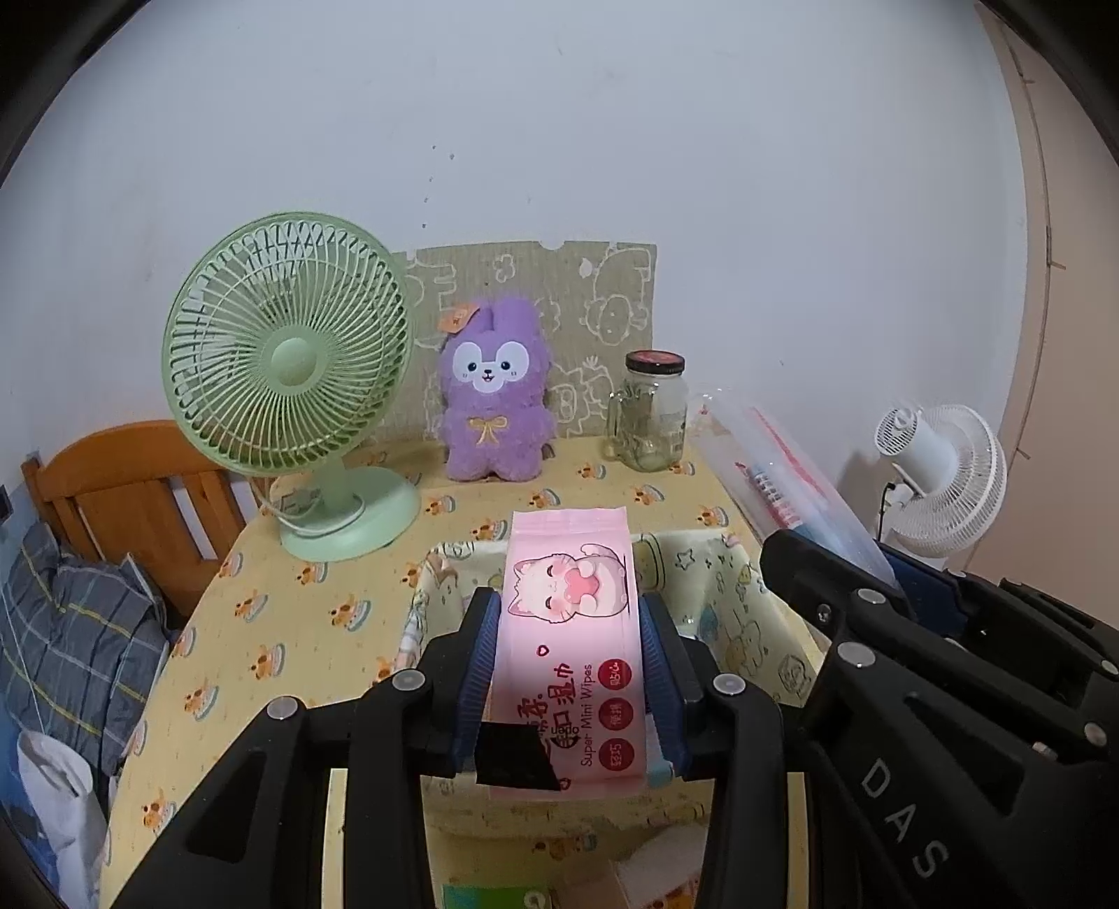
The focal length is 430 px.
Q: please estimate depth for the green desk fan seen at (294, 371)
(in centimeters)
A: The green desk fan seen at (294, 371) sits about 25.9 cm away.
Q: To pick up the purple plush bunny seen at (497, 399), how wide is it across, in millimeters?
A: Something like 128 mm.
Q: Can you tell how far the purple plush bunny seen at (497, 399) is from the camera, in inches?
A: Roughly 18.8 in.
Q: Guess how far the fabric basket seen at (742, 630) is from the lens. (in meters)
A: I'd say 0.230 m.
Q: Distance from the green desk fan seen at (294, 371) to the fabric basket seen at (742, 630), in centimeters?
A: Approximately 34.5 cm.
